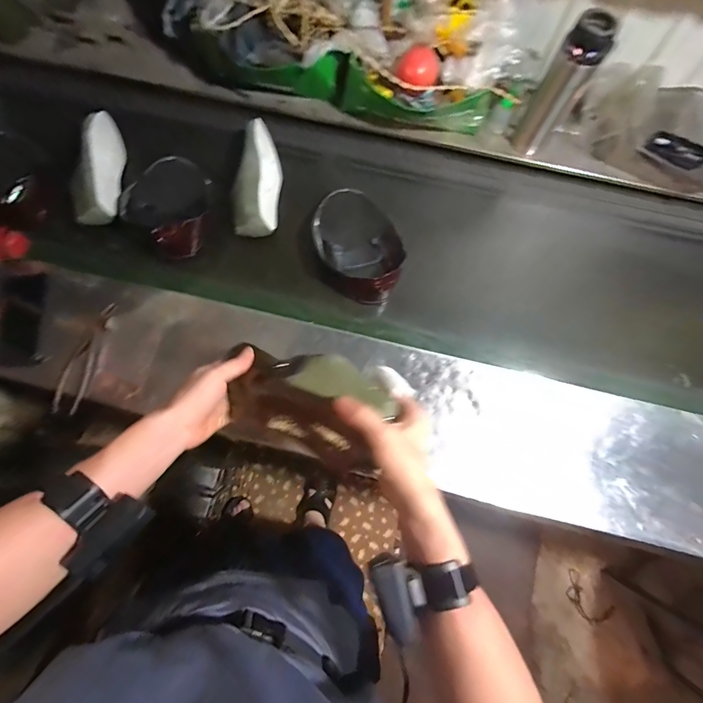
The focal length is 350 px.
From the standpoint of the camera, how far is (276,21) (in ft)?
2.146

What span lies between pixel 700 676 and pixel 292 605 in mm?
1364

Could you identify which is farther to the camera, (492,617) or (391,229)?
(391,229)

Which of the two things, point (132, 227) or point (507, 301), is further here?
point (507, 301)

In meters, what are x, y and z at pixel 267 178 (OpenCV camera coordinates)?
(-0.168, -0.345, 0.693)

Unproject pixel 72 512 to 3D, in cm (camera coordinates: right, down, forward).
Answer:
(-24.6, 14.2, 30.6)

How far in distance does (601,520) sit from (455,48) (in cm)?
88.3

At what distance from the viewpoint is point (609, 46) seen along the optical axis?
1.865 ft

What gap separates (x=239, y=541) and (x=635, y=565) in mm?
1363

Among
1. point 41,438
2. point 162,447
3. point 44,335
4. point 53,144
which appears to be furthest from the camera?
point 41,438

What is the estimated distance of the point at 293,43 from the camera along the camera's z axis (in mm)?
678

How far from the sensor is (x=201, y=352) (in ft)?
2.073

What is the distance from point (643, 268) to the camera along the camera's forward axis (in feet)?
2.701

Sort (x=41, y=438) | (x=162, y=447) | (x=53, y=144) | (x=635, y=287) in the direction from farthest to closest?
1. (x=41, y=438)
2. (x=53, y=144)
3. (x=635, y=287)
4. (x=162, y=447)

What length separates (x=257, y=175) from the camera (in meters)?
0.671

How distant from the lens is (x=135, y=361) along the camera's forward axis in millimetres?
619

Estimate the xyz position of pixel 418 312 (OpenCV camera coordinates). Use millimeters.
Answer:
(212, -124, 1094)

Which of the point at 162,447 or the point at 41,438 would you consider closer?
the point at 162,447

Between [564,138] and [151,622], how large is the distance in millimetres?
1068

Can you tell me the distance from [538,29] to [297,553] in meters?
1.616

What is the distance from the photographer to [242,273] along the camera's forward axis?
2.428ft

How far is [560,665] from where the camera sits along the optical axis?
1.180 m

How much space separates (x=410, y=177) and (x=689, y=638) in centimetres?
156.8
